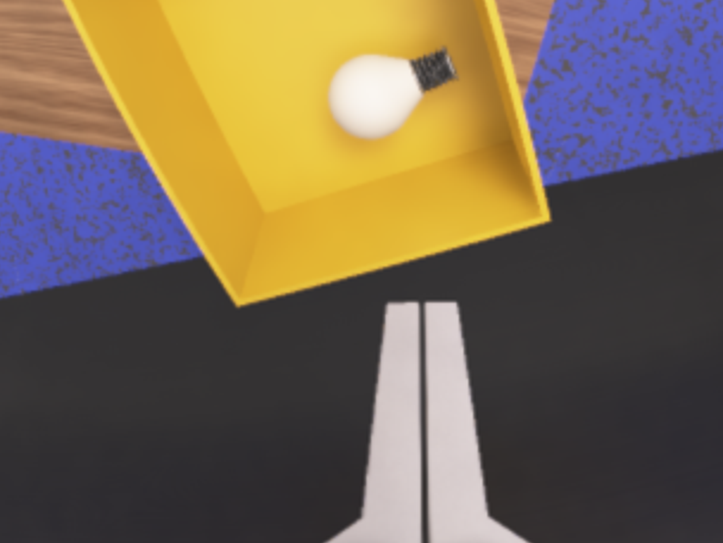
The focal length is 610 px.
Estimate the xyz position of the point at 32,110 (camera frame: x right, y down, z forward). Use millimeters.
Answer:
(-183, -83, 292)

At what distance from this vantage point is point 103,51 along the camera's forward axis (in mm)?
203

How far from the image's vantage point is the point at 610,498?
0.298 meters

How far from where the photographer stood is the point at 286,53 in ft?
0.875

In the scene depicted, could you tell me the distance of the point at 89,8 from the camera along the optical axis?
0.196 metres

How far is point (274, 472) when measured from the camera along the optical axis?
38.0 centimetres

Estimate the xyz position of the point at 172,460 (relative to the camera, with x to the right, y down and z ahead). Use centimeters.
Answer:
(-13.6, 13.6, 40.9)

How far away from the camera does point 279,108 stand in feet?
0.934

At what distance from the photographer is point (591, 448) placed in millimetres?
327

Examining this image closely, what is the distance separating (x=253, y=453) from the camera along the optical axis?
0.397m

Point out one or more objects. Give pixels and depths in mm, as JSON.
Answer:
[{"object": "bin", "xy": [272, 13], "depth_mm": 254}, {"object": "bulb", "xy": [384, 91], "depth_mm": 241}]
